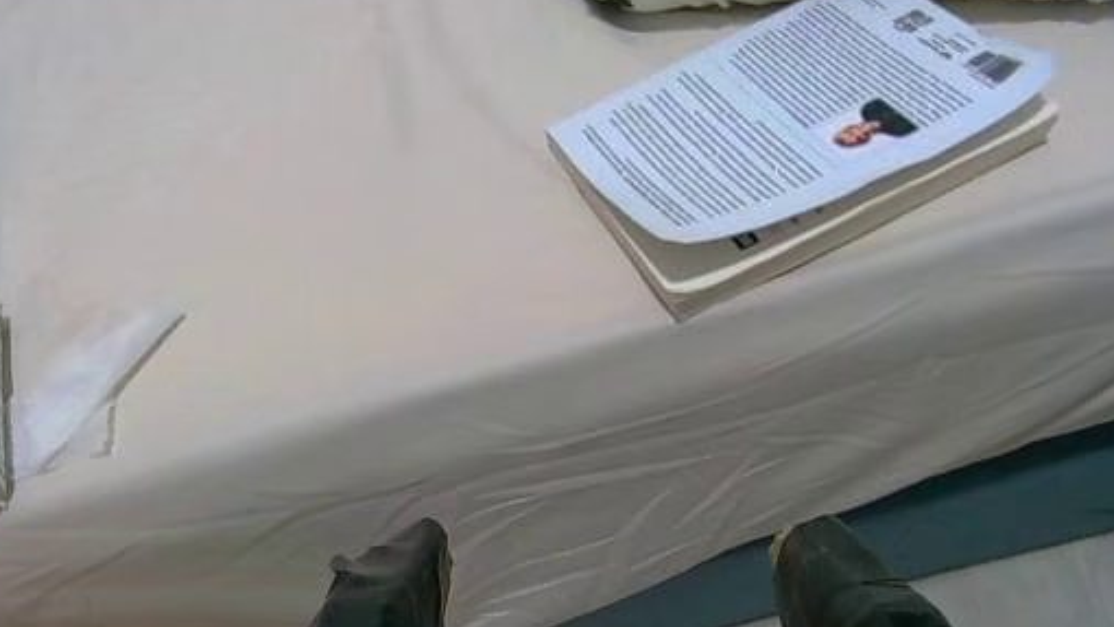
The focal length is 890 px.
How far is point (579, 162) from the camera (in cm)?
45.1
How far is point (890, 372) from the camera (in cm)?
44.4
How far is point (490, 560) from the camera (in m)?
0.523
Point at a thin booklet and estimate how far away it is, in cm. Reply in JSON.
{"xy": [859, 103], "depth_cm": 42.4}
